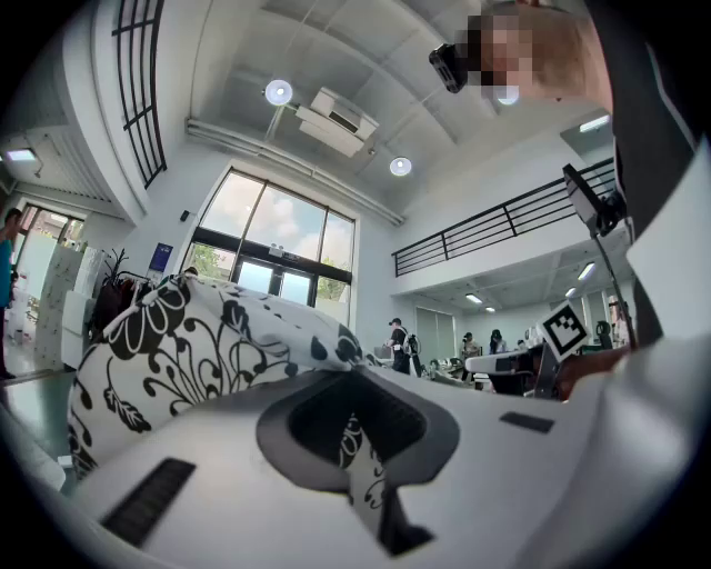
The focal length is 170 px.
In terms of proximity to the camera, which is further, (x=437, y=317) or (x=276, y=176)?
(x=437, y=317)

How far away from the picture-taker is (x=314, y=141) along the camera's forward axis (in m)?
3.584

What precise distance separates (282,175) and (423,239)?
3835 mm

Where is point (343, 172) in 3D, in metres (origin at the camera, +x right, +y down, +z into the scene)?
(-0.270, -3.255, 4.343)

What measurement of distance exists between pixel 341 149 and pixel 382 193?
231.0 centimetres

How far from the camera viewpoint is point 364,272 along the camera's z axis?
416.2 cm

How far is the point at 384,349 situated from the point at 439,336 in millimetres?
3683

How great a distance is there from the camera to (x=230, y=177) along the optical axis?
287.8 centimetres

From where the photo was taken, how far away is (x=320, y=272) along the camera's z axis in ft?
12.212

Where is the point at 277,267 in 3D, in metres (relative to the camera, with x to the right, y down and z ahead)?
(-1.527, -0.351, 3.197)

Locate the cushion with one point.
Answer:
(201, 343)

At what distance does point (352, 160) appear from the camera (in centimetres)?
417.1

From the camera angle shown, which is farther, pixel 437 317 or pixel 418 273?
pixel 437 317

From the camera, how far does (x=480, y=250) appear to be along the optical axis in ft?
9.316

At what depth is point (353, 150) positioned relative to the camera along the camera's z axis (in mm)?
3288

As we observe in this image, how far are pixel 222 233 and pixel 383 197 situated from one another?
15.590 ft

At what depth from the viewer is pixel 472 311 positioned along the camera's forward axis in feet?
22.213
